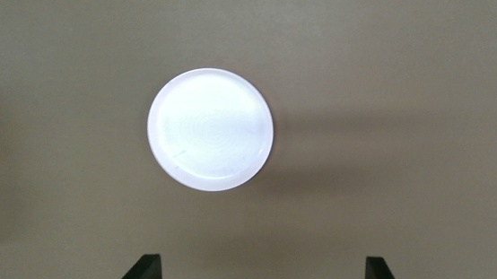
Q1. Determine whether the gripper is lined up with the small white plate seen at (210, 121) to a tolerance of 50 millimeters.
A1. No.

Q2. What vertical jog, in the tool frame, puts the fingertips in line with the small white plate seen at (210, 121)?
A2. 43 millimeters up.

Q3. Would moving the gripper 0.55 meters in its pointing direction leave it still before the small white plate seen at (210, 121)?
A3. No.

